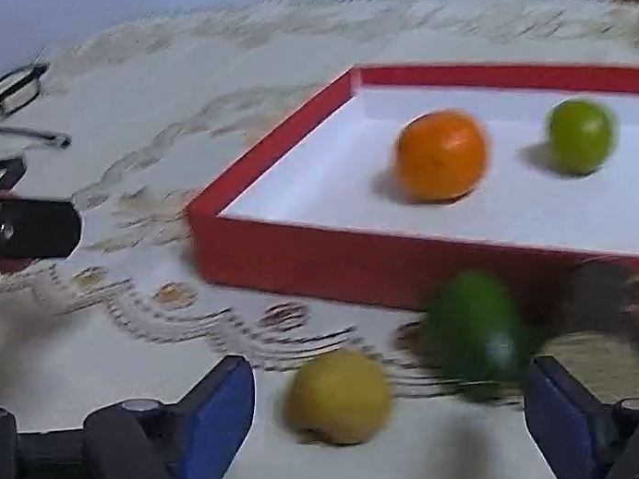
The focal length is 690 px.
Could you tell me the width of the yellow-brown round fruit located at 338,396? Use centimetres.
3.0 centimeters
Need the farther of the yellow-brown round fruit located at 338,396 and the green fruit located at 579,125 from the camera.
the green fruit
How far should the jaws open to grab the green fruit located at 579,125? Use centimetres.
3.2 centimeters
the depth at the red tray? Use centimetres.
23.7 centimeters
